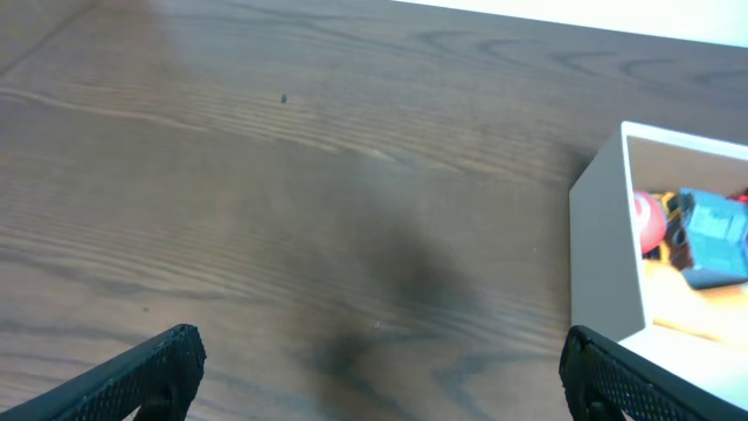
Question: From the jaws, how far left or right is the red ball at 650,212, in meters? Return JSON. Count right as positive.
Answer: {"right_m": 0.226}

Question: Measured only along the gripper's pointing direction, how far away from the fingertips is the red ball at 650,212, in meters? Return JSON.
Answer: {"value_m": 0.208}

